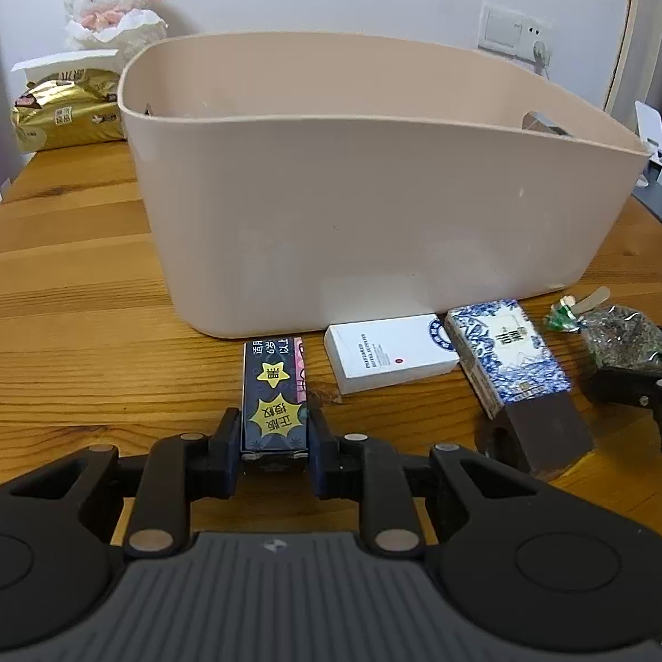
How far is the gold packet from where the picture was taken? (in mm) 360 millimeters
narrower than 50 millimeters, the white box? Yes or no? yes
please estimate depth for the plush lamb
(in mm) 369 millimeters
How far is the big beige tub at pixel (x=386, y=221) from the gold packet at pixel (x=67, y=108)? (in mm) 379 millimeters
